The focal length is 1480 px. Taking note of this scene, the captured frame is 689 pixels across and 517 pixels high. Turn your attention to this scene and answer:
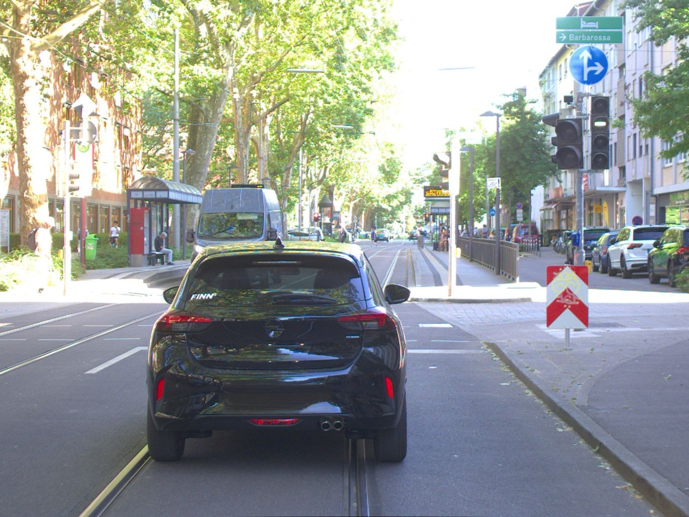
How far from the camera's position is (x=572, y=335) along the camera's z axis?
21113 mm

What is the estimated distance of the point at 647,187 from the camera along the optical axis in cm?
7922

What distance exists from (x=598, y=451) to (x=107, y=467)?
3424 millimetres

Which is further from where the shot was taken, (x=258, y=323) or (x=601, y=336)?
(x=601, y=336)

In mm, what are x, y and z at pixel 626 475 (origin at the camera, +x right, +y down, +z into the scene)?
(1799, 1378, 9413)

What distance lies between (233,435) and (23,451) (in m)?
1.91

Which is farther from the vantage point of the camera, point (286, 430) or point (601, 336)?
point (601, 336)

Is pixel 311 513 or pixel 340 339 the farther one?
pixel 340 339

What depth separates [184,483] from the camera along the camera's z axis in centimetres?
906

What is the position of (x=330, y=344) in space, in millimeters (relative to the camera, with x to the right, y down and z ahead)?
(-84, 526, 9054)

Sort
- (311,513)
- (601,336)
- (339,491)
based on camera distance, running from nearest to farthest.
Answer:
(311,513) → (339,491) → (601,336)

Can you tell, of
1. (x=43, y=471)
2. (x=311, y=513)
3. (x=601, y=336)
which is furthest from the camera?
(x=601, y=336)

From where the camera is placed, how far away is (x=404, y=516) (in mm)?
8012

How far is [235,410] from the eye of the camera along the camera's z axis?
8812 millimetres

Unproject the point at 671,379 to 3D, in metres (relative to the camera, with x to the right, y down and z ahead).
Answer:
(3.22, 1.18, 14.50)

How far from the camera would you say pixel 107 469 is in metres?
9.45

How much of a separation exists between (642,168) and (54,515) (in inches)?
2866

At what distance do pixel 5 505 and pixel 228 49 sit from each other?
56.8m

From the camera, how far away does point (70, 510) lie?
826cm

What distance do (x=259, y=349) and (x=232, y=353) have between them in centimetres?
16

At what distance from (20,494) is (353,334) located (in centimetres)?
219

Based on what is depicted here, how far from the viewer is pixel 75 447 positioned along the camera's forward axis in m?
10.4

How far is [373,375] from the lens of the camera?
9066 millimetres
